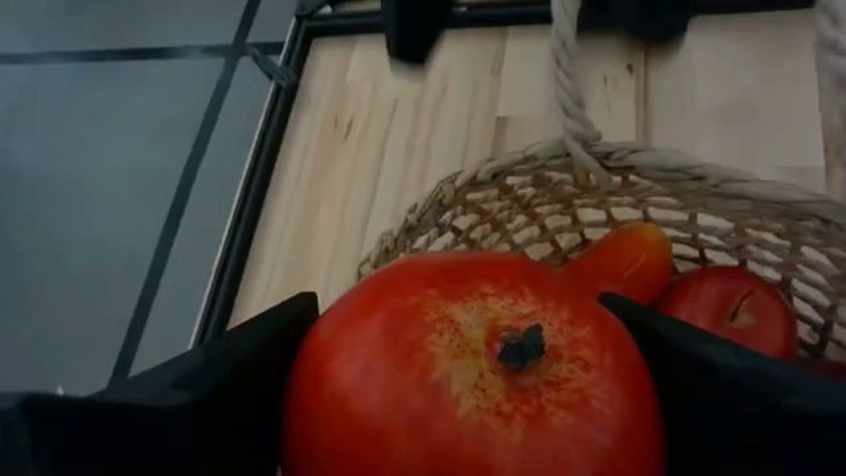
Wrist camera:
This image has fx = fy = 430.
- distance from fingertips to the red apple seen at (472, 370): 4.1 centimeters
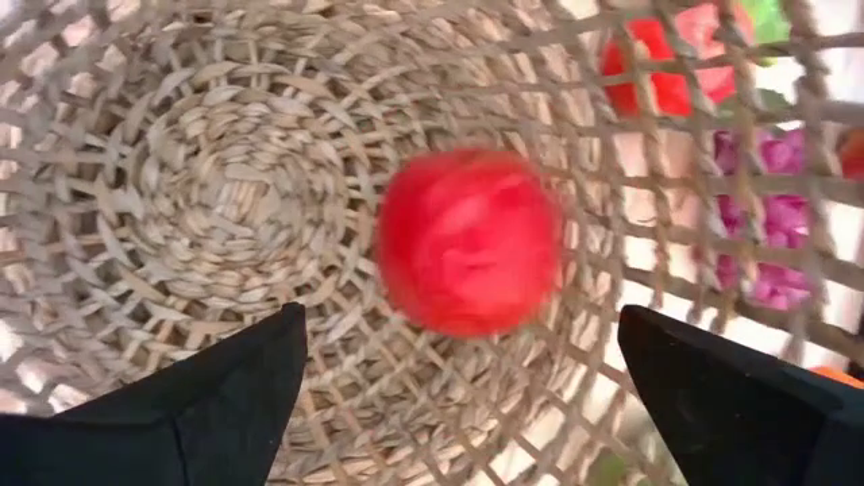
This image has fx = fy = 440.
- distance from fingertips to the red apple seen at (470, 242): 7.7 centimeters
